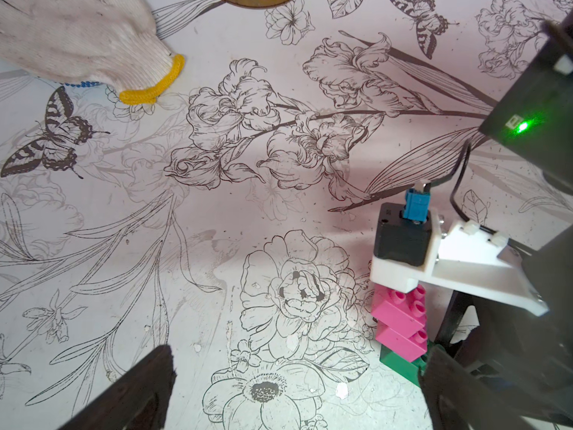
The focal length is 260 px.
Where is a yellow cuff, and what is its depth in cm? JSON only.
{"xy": [131, 96], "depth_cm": 22.3}
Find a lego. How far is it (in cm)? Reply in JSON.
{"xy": [398, 309], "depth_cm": 17.8}
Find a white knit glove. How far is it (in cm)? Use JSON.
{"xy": [73, 38], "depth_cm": 24.2}
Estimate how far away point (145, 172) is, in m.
0.24
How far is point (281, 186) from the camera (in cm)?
24.8
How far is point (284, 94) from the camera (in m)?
0.27
